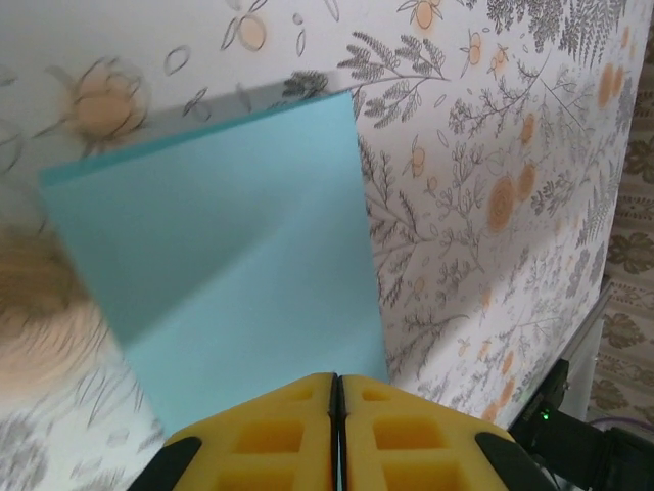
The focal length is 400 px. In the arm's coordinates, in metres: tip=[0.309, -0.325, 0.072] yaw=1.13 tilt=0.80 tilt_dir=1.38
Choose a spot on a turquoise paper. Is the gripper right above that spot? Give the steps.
Turquoise paper: pixel (217, 240)
Where the gripper would land: (227, 324)
Offset right in the image: about -0.001 m
Offset up in the image: about 0.028 m
Image right, in the arm's axes = (cos(yaw), sin(yaw)) = (cos(1.13), sin(1.13)) = (0.427, 0.904)
Image up, in the arm's axes = (-sin(yaw), cos(yaw)) = (-0.904, 0.427)
Move = offset right * image right + offset up * image up = -0.001 * (0.427, 0.904) + 0.028 * (-0.904, 0.427) = (-0.026, 0.011) m
Goal = tip + move = (0.309, -0.325) + (-0.026, 0.011) = (0.283, -0.314) m
Distance to move = sqrt((-0.026)^2 + 0.011^2) = 0.028 m
Lined up (within 0.02 m)? 0.028 >= 0.02, so no
